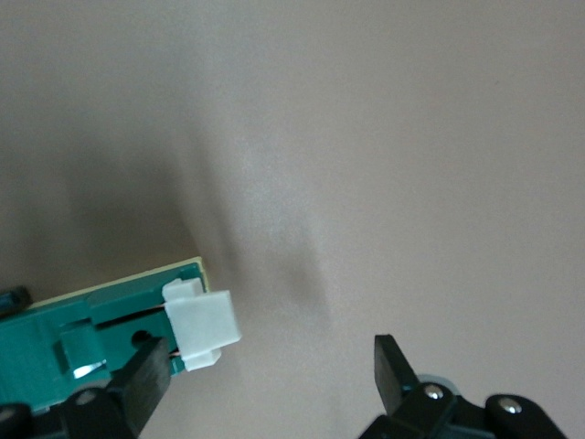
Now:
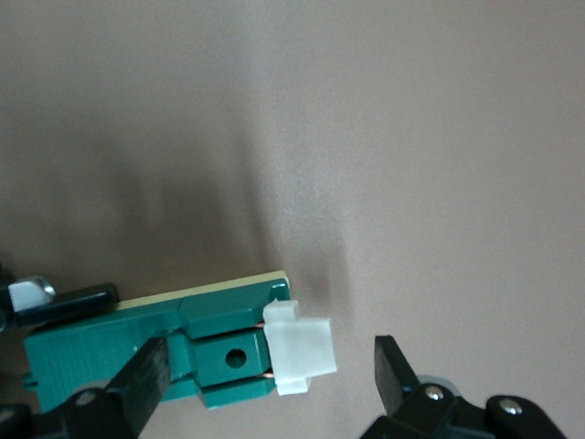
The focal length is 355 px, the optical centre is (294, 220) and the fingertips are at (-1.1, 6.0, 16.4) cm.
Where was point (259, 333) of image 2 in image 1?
[163, 312]
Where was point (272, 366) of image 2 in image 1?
[177, 343]
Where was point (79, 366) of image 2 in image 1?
out of view
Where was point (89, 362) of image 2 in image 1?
out of view
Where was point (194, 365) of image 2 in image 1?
[101, 351]
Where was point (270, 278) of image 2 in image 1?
[183, 264]
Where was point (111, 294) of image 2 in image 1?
[17, 295]
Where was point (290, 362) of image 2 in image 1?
[193, 337]
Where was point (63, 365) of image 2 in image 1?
out of view
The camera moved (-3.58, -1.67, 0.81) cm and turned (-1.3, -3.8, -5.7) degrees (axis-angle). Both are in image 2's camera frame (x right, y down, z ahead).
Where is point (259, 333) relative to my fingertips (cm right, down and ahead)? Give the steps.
Match in image 1: (163, 312)
Lens distortion: small
Without the rotation = (163, 312) rotated by (1.3, 3.8, 5.7) degrees = (182, 290)
Disparity in x = 182 - 259 = -77 px
Pixels from centre = 182 - 294 = -112 px
Depth = (focal length * move right - pixels from centre * move ahead) / disparity = (355 * (-3.58) - (-112) * 0.81) / (-77) = (-1270.9 - (-90.72)) / (-77) = -1180.18 / (-77) = 15.3 cm
Right of the camera = (x - centre x) * depth / focal length = (259 - 294) * 15.3 / 355 = -1.5 cm
Down from the camera = (y - centre y) * depth / focal length = (333 - 220) * 15.3 / 355 = 4.9 cm
From the fingertips = (right, down, depth) - fingertips = (-1.5, 4.9, 15.3) - (-1.1, 6.0, 16.4) = (-0.4, -1.1, -1.1) cm
Between the fingers? maybe
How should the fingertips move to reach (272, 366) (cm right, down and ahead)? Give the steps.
Match in image 1: (177, 343)
Lens distortion: small
Without the rotation = (177, 343) rotated by (1.3, 3.8, 5.7) degrees = (192, 321)
Disparity in x = 192 - 272 = -80 px
Pixels from centre = 192 - 294 = -102 px
Depth = (focal length * move right - pixels from centre * move ahead) / disparity = (355 * (-3.58) - (-102) * 0.81) / (-80) = (-1270.9 - (-82.62)) / (-80) = -1188.28 / (-80) = 14.9 cm
Right of the camera = (x - centre x) * depth / focal length = (272 - 294) * 14.9 / 355 = -0.9 cm
Down from the camera = (y - centre y) * depth / focal length = (366 - 220) * 14.9 / 355 = 6.1 cm
From the fingertips = (right, down, depth) - fingertips = (-0.9, 6.1, 14.9) - (-1.1, 6.0, 16.4) = (0.2, 0.1, -1.5) cm
Between the fingers? yes
